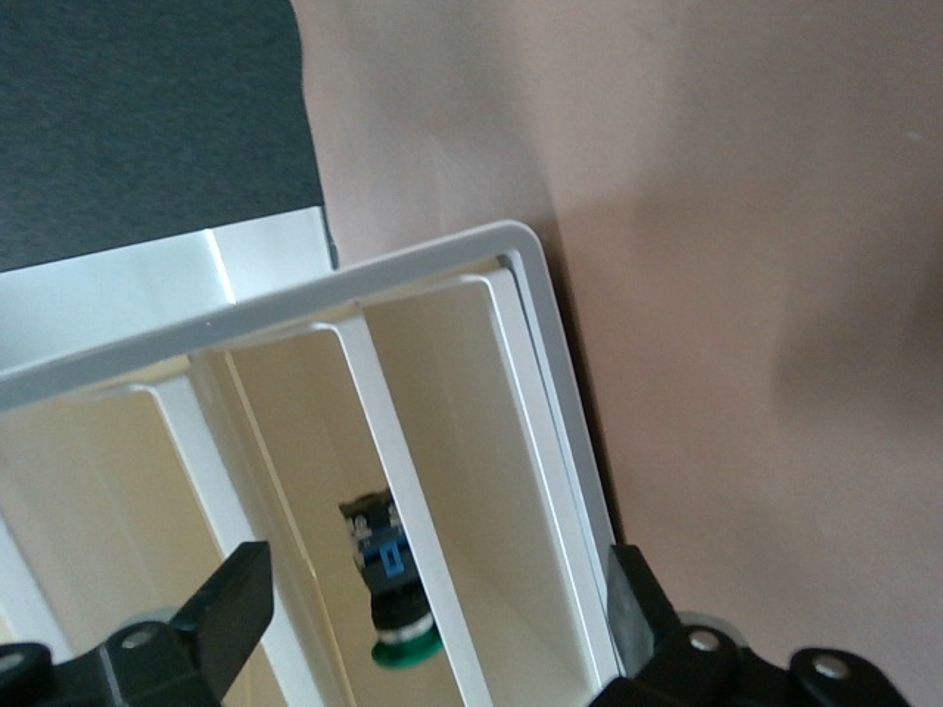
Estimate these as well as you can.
How far must the end effector travel sideways and vertically to aim directly at the small push button near (385,579)? (Unit: meters) No need to be exact. Positive means right and down.
-0.03, 0.05
Is the small push button near (385,579) beyond where the jaws end up after a 0.074 metres advance along their pointing direction?
Yes
